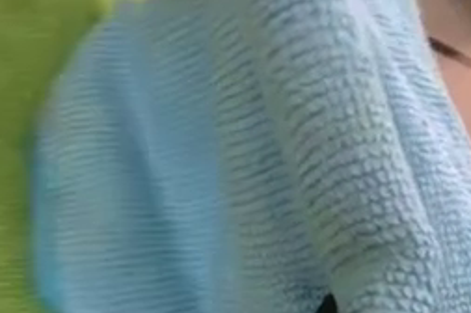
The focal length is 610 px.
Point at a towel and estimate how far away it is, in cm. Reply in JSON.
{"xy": [257, 183], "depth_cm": 10.5}
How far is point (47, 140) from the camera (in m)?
0.135
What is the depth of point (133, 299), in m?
0.129
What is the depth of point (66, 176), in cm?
13.2
